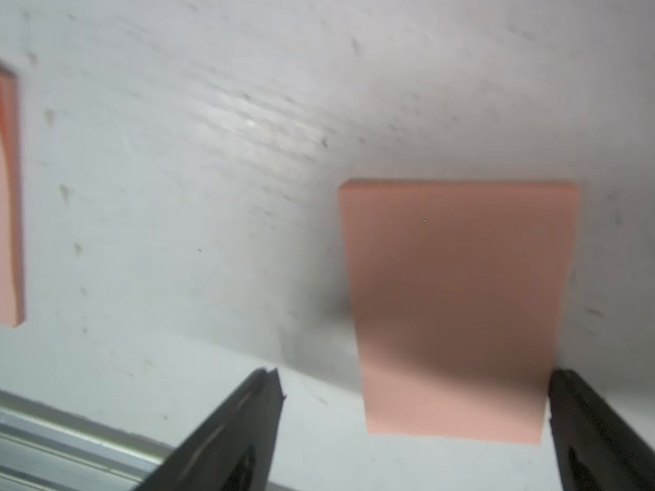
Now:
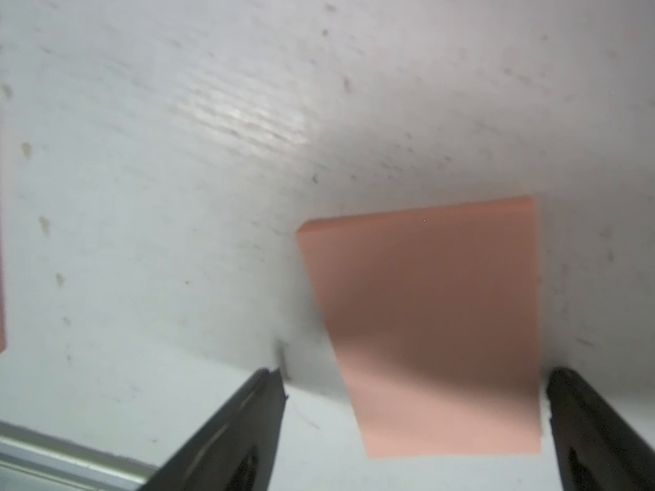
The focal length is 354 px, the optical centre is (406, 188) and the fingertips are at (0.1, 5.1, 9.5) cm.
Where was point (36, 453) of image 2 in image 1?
[52, 430]
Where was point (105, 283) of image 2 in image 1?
[121, 252]
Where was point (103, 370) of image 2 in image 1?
[116, 343]
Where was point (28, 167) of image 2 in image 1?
[51, 134]
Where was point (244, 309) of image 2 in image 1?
[255, 278]
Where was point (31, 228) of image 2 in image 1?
[52, 196]
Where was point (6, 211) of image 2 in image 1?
[28, 178]
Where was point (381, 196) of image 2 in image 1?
[389, 160]
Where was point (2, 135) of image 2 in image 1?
[27, 101]
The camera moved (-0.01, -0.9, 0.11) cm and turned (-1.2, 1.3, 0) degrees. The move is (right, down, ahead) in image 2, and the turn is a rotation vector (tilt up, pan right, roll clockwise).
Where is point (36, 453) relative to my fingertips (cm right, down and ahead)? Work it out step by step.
Match in image 1: (52, 430)
Lens distortion: small
Corrected for the turn = (52, 430) rotated by (1.2, -1.3, 0) degrees = (41, 425)
Disparity in y = 425 - 453 = -28 px
Pixels from centre = 425 - 188 = 237 px
Depth = (focal length * move down - pixels from centre * move ahead) / disparity = (354 * (-0.9) - 237 * 0.11) / (-28) = (-318.6 - 26.07) / (-28) = -344.67 / (-28) = 12.3 cm
Right of the camera: about -12.9 cm
Down from the camera: about 8.6 cm
Offset = (right, down, depth) - fingertips = (-12.9, 8.6, 12.3) - (0.1, 5.1, 9.5) = (-13.0, 3.5, 2.8) cm
Between the fingers? no
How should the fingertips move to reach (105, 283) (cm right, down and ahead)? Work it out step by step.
Match in image 1: (121, 252)
Lens distortion: small
Corrected for the turn = (121, 252) rotated by (1.2, -1.3, 0) degrees = (109, 246)
Disparity in y = 246 - 283 = -37 px
Pixels from centre = 246 - 188 = 58 px
Depth = (focal length * move down - pixels from centre * move ahead) / disparity = (354 * (-0.9) - 58 * 0.11) / (-37) = (-318.6 - 6.38) / (-37) = -324.98 / (-37) = 8.8 cm
Right of the camera: about -7.5 cm
Down from the camera: about 2.2 cm
Offset = (right, down, depth) - fingertips = (-7.5, 2.2, 8.8) - (0.1, 5.1, 9.5) = (-7.6, -2.9, -0.7) cm
Between the fingers? no
